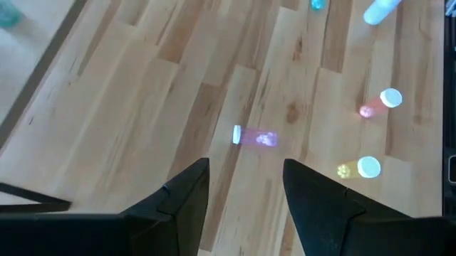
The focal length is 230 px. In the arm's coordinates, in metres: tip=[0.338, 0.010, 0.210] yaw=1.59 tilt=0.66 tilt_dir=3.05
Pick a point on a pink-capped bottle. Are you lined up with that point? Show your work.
Pink-capped bottle: pixel (388, 100)
Where the gripper would land, going straight down: (224, 192)
Error right in the picture ≈ 0.224 m
Error up in the picture ≈ 0.122 m
Picture right, in the arm's axes = (cos(yaw), sin(yaw)) = (cos(1.59), sin(1.59)) = (-0.019, 1.000)
Picture up, in the arm's axes = (-sin(yaw), cos(yaw)) = (-1.000, -0.019)
Move = error right × picture right + error up × picture up = 0.224 × (-0.019, 1.000) + 0.122 × (-1.000, -0.019) = (-0.126, 0.222) m
Target = tip + move = (0.338, 0.010) + (-0.126, 0.222) = (0.212, 0.232) m
Distance to move = √((-0.126)² + 0.222²) = 0.255 m
Lined up (within 0.02 m)? 0.255 ≥ 0.02, so no
